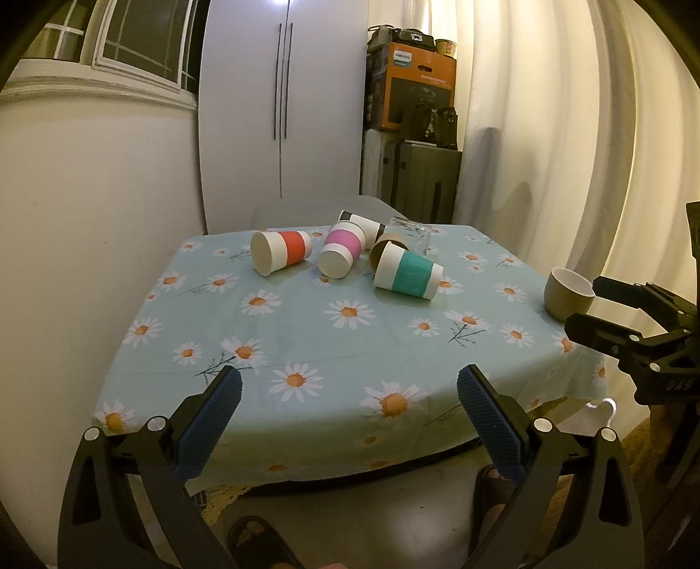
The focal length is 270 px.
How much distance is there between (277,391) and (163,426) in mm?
199

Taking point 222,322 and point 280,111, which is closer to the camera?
point 222,322

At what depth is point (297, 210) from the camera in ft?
3.056

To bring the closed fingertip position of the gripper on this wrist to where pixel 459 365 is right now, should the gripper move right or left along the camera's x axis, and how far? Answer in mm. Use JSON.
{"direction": "right", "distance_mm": 125}

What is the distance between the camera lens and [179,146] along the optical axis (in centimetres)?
103.2

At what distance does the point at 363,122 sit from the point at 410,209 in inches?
26.99

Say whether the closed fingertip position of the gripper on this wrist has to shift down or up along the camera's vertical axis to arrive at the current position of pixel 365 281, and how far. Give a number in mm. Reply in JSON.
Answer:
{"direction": "up", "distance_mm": 54}

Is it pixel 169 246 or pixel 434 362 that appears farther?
pixel 169 246

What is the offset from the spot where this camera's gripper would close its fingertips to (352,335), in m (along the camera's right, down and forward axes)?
(0.001, 0.017, 0.200)

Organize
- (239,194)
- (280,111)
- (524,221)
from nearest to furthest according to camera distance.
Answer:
(524,221), (280,111), (239,194)

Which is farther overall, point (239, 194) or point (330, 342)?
point (239, 194)

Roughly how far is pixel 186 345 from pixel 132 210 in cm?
76.5

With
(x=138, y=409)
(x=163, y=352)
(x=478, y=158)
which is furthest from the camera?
(x=478, y=158)

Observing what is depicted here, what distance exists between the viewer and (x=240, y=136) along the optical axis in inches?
50.79

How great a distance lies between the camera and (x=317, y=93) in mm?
1259

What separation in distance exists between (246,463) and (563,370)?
0.469m

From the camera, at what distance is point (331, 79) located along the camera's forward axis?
4.010ft

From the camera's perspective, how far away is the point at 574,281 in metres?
0.375

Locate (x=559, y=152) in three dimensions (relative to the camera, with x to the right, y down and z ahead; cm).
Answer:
(77.1, -52.6, 67.9)

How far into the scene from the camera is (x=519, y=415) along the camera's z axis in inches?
2.81

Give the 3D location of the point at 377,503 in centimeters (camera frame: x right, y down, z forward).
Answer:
(5.6, 46.1, 46.3)

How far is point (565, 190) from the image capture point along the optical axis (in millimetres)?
697

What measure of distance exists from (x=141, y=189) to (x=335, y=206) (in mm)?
768

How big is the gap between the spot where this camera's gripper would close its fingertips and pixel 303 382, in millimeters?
153

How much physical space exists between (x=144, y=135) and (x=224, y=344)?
3.247ft

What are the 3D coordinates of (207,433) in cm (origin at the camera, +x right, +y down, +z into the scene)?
(-5.0, 4.9, 7.5)

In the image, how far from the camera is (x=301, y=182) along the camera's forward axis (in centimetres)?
155.0
